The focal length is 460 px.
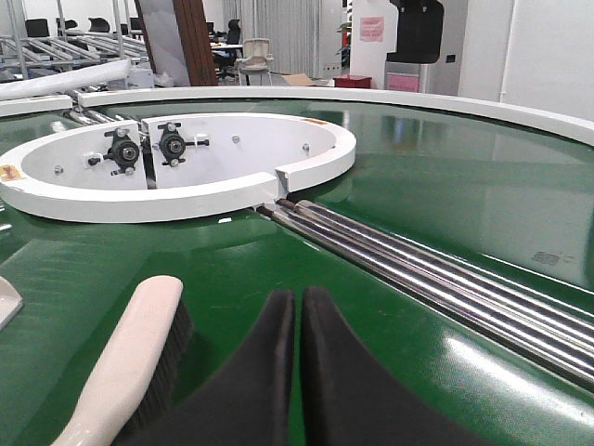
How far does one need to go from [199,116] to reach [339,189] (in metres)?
0.53

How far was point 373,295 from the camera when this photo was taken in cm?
44.8

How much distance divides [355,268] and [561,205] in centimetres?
36.4

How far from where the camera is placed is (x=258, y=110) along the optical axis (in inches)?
57.41

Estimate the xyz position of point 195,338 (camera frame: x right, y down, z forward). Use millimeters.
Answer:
(-84, 111, 392)

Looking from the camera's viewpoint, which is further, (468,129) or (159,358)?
(468,129)

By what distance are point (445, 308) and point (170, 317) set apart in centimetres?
25.1

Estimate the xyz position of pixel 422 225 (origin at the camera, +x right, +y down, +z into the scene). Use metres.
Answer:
(0.170, 0.023, 0.609)

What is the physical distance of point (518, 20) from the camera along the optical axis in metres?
3.18

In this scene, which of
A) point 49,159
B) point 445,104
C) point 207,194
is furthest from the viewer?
point 445,104

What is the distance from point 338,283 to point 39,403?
0.27 meters

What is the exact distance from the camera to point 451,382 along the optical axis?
34.3 centimetres

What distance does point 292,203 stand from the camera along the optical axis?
0.69m

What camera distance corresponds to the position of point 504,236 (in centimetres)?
57.7

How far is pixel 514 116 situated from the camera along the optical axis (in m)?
1.18

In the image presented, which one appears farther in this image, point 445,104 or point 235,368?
point 445,104

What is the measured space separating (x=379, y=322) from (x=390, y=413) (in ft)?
1.15

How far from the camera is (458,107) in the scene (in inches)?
52.56

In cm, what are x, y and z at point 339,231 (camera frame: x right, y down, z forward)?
(5.8, 3.0, 59.3)

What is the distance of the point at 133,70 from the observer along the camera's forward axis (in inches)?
76.45

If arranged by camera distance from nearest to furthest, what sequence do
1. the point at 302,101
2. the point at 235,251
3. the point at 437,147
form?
the point at 235,251
the point at 437,147
the point at 302,101

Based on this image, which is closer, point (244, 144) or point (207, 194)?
point (207, 194)

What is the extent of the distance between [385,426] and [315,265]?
17.28 inches
